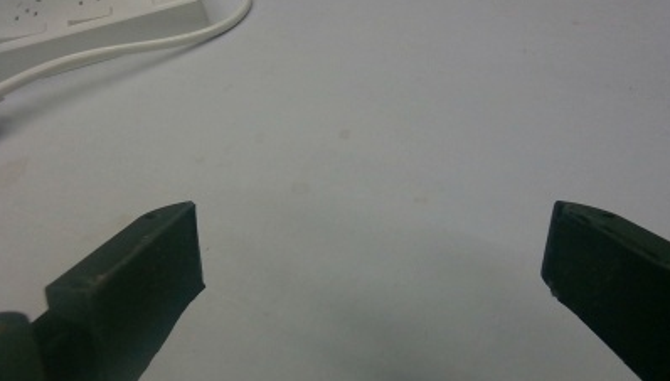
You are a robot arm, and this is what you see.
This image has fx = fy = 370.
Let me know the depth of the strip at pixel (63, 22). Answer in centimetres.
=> 27.0
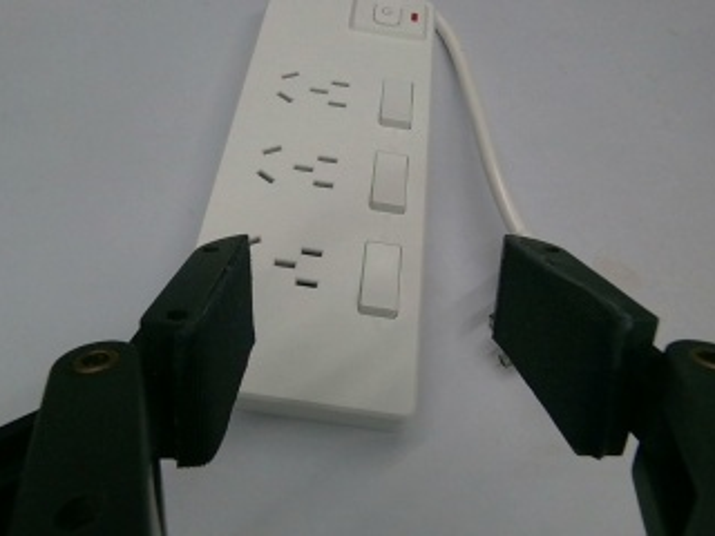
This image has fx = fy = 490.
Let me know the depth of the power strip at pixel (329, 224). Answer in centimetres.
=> 18.6
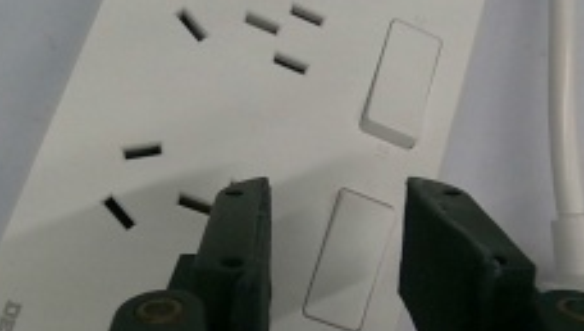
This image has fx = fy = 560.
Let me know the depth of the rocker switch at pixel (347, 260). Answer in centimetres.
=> 12.1
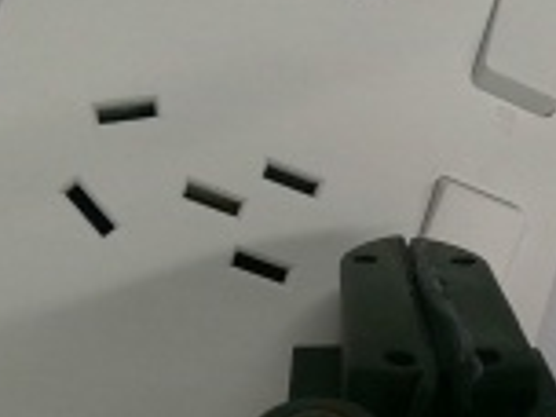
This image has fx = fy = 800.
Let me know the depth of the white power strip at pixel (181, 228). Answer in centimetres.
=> 10.6
